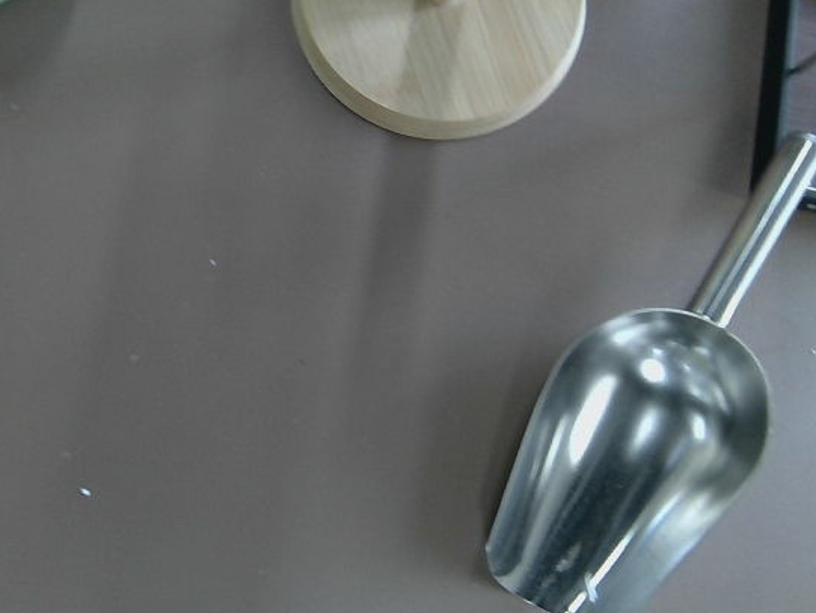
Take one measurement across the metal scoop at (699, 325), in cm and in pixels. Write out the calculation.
Physical span ≈ 23.3 cm
Endpoints: (557, 612), (794, 137)
Apparent span = √((794 - 557)² + (612 - 137)²) = 531 px
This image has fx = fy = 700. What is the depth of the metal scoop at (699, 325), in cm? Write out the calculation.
Distance = focal length × physical span / apparent span = 700 × 23.3 / 531 = 30.7 cm
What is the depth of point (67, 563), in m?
0.311
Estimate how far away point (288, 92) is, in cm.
34.8
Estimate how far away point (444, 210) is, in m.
0.345
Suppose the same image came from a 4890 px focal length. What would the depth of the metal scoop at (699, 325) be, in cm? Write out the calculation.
Distance = focal length × physical span / apparent span = 4890 × 23.3 / 531 = 214.6 cm
